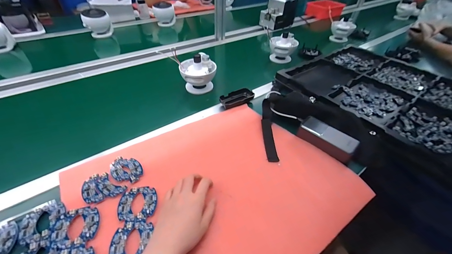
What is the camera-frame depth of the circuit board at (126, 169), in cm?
40.7
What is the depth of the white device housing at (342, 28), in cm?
109.5
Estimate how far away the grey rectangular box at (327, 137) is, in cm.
47.8
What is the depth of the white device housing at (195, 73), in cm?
65.3
